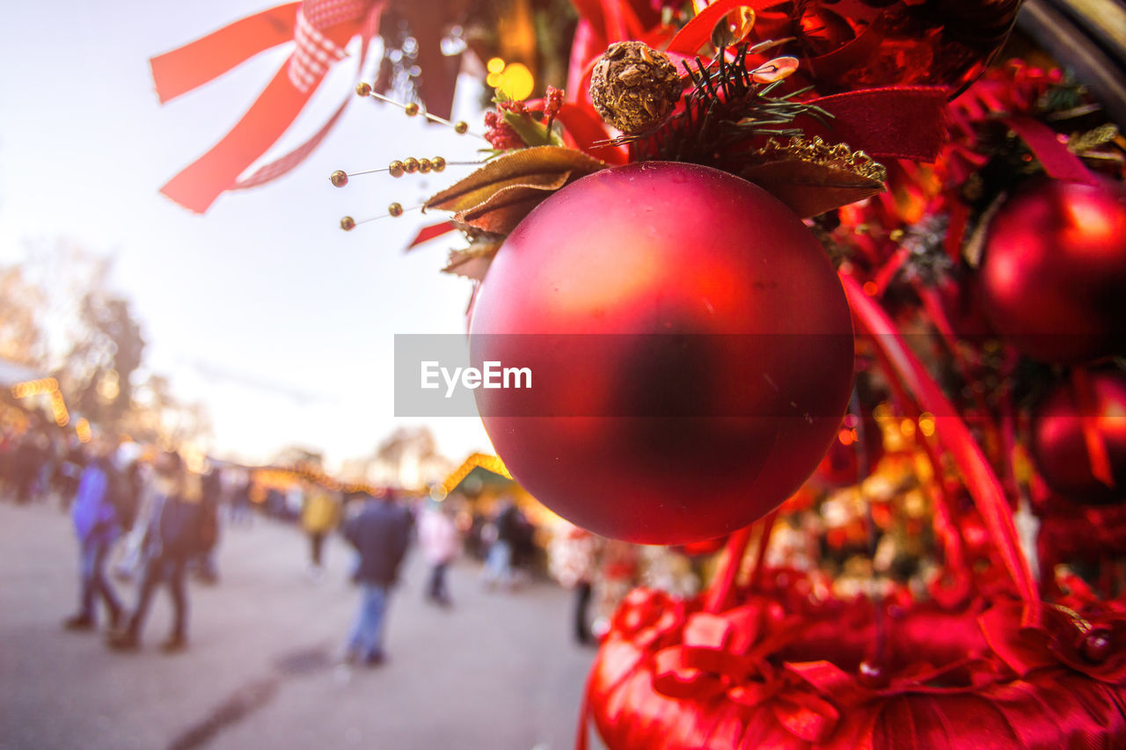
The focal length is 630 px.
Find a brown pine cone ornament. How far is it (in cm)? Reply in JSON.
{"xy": [634, 87], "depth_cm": 14.1}
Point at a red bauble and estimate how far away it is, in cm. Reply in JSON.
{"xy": [662, 352], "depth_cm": 12.6}
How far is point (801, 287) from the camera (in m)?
0.136
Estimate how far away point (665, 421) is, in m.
0.127
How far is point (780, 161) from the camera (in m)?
0.152
